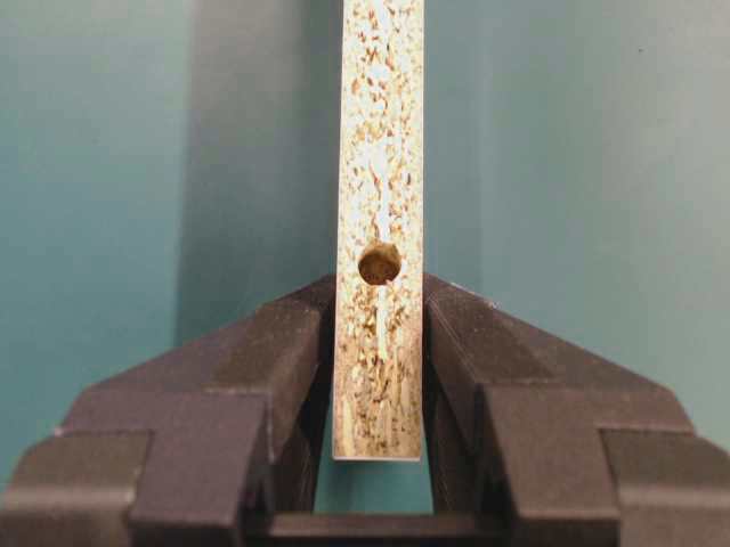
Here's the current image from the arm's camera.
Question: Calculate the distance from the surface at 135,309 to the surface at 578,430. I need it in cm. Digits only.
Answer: 12.8

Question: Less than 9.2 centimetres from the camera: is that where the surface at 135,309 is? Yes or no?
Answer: No.

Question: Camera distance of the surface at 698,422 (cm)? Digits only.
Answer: 17.7

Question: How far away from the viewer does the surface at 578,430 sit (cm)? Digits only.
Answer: 7.7

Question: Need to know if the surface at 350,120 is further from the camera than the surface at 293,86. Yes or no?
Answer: No.

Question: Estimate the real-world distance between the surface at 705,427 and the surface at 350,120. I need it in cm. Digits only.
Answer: 11.4

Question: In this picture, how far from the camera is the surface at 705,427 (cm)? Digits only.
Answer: 17.7

